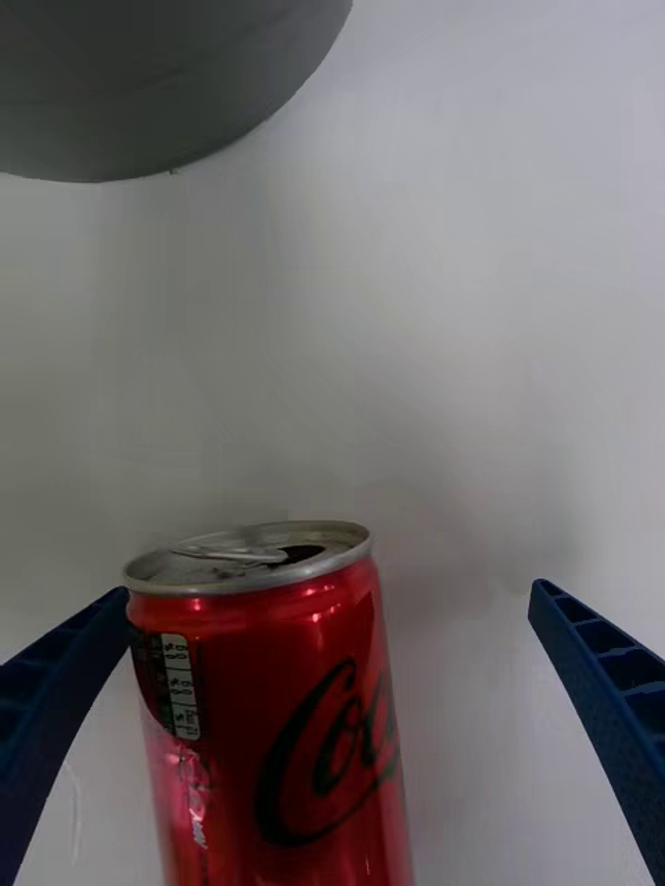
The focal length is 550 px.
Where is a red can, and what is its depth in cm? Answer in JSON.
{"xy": [272, 691], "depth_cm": 9.1}
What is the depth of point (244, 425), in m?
0.14
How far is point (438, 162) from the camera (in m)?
0.14
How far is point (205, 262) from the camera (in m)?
0.14
